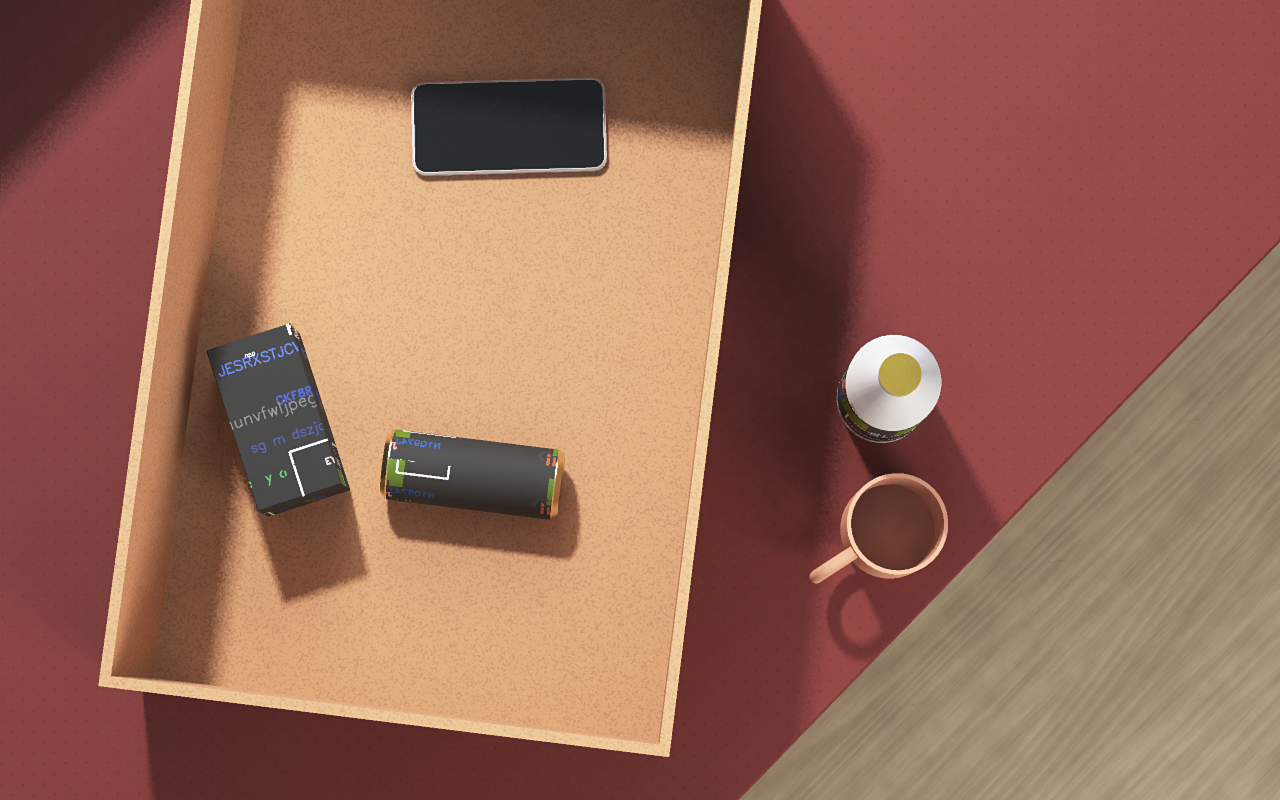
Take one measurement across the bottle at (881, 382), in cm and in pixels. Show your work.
Actual span ≈ 6.7 cm
Endpoints: (855, 356), (920, 421)
Apparent span = sqrt((920 - 855)^2 + (421 - 356)^2) = 92 px
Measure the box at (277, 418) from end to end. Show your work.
Actual span ≈ 13.0 cm
Endpoints: (251, 336), (305, 504)
Apparent span = sqrt((305 - 251)^2 + (504 - 336)^2) = 176 px
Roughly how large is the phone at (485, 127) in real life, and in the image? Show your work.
Actual span ≈ 14.7 cm
Endpoints: (412, 129), (605, 124)
Apparent span = sqrt((605 - 412)^2 + (129 - 124)^2) = 193 px
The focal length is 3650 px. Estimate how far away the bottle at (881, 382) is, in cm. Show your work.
Distance = focal length * actual span / apparent span = 3650 * 6.7 / 92 = 265.8 cm
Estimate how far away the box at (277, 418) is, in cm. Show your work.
Distance = focal length * actual span / apparent span = 3650 * 13.0 / 176 = 269.6 cm
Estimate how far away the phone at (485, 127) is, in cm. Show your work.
Distance = focal length * actual span / apparent span = 3650 * 14.7 / 193 = 278.0 cm
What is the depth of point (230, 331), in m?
2.778
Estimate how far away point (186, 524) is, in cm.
276.6
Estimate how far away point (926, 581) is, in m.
2.764
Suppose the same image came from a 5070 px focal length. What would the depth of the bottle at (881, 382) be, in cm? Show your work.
Distance = focal length * actual span / apparent span = 5070 * 6.7 / 92 = 369.2 cm
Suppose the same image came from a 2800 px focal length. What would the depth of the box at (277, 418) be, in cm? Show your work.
Distance = focal length * actual span / apparent span = 2800 * 13.0 / 176 = 206.8 cm
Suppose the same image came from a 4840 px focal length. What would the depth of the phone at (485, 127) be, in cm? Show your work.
Distance = focal length * actual span / apparent span = 4840 * 14.7 / 193 = 368.6 cm
